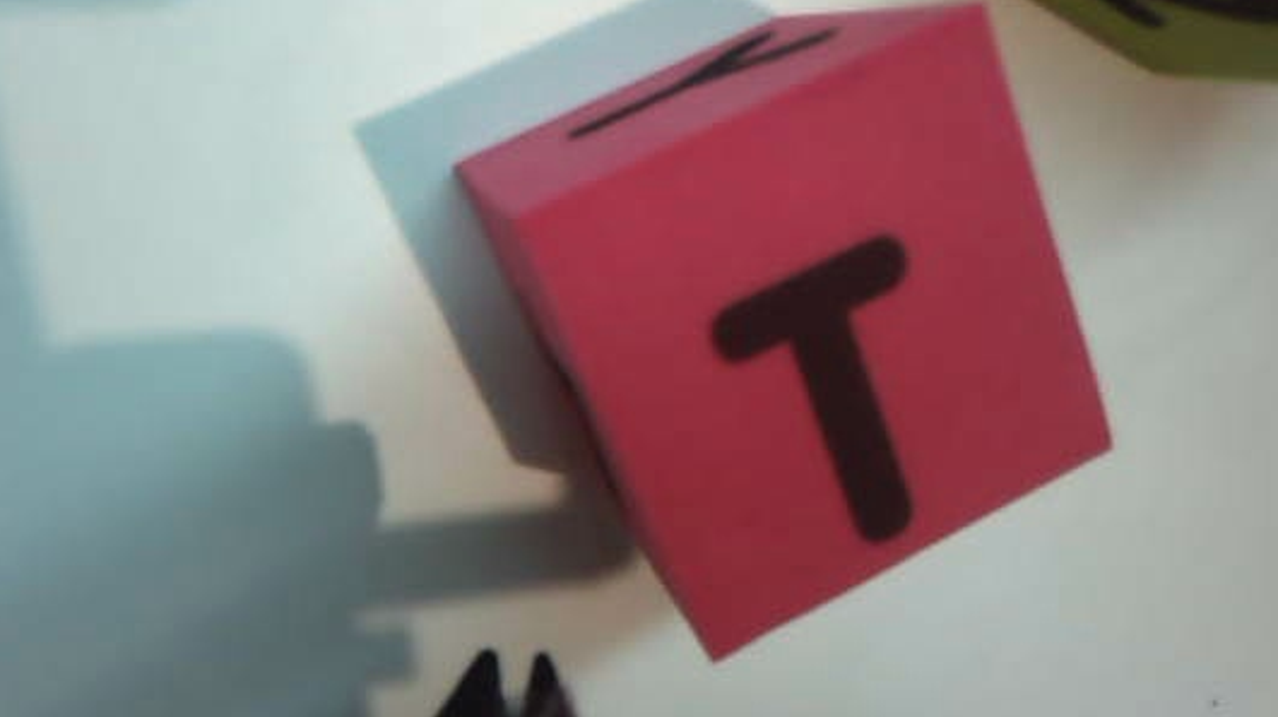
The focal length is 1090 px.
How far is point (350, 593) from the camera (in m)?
0.153
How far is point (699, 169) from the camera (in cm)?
10.1
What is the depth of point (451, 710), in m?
0.086
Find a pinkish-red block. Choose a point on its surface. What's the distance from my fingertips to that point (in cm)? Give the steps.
Where the fingertips would meet: at (510, 698), depth ≈ 9.5 cm
Pinkish-red block: at (776, 251), depth ≈ 10.4 cm
Ahead = object depth - fingertip depth = 10.4 - 9.5 = 0.9 cm
Right of the fingertips ≈ 2.4 cm
Down from the fingertips ≈ -3.9 cm
Total distance = √(ahead² + right² + down²) = √(0.9² + 2.4² + (-3.9)²) = 4.7 cm
